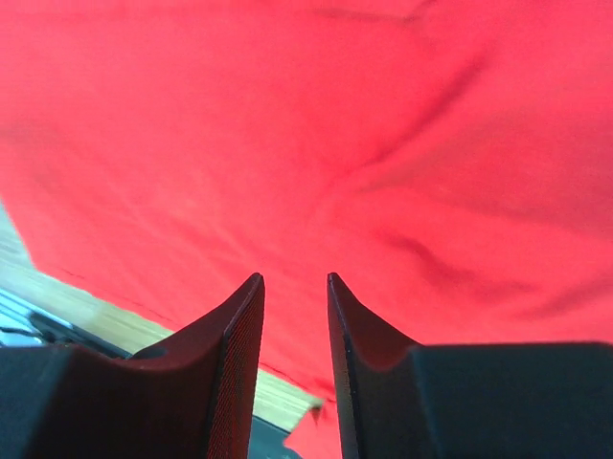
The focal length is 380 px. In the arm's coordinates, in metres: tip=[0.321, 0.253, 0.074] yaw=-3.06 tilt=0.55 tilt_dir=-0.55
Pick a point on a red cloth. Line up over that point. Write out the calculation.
Red cloth: at (414, 148)
Going straight down, the gripper lands at: (350, 212)
Error right in the picture ≈ 0.028 m
Error up in the picture ≈ 0.039 m
Picture right, in the arm's axes = (cos(yaw), sin(yaw)) = (cos(-3.06), sin(-3.06)) = (-0.997, -0.082)
Picture up, in the arm's axes = (-sin(yaw), cos(yaw)) = (0.082, -0.997)
Move = error right × picture right + error up × picture up = 0.028 × (-0.997, -0.082) + 0.039 × (0.082, -0.997) = (-0.025, -0.041) m
Goal = tip + move = (0.321, 0.253) + (-0.025, -0.041) = (0.296, 0.212) m
Length of the move = √((-0.025)² + (-0.041)²) = 0.048 m
Lined up to begin with (within 0.02 m)? 0.048 ≥ 0.02, so no
